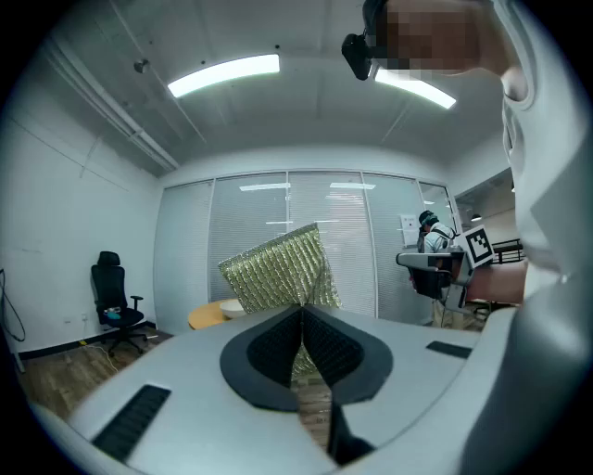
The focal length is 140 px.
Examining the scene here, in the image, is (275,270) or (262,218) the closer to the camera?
(275,270)

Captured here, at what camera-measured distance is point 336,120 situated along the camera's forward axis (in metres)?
2.095

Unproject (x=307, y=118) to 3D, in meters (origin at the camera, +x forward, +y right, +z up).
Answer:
(2.099, 0.135, 2.138)

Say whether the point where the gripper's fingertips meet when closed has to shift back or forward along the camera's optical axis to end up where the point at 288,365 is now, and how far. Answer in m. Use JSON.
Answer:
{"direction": "back", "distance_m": 0.026}

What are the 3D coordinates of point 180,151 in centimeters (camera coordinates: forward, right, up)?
(203.6, -239.1, 168.8)

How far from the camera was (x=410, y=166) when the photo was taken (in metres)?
1.959

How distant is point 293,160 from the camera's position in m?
1.946

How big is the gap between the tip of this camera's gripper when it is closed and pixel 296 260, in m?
0.035

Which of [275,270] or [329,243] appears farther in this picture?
[329,243]

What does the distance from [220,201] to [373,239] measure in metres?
2.248

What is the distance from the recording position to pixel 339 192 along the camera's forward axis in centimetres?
189.0

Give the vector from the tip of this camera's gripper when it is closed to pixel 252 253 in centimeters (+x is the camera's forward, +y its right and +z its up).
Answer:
(0.3, -4.7, 3.8)

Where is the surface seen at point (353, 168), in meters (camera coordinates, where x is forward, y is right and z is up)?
(1.926, 0.816, 1.025)

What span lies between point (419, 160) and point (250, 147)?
3091mm

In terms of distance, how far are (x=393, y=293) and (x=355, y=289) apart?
584mm

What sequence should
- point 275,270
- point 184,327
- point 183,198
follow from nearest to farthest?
point 275,270 → point 184,327 → point 183,198

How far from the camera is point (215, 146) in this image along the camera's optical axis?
202.8cm

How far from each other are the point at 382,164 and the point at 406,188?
560 millimetres

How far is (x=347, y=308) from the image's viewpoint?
5.281 ft

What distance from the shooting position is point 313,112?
6.803ft

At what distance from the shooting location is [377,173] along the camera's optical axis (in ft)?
6.284

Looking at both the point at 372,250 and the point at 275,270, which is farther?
the point at 372,250

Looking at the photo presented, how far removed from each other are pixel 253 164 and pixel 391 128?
7.920 feet

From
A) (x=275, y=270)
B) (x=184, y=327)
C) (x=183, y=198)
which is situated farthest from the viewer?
(x=183, y=198)

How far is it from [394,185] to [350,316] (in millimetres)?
2498

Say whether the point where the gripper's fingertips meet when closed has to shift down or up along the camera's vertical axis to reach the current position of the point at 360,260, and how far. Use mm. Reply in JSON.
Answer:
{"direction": "down", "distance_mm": 264}

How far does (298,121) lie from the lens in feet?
6.837
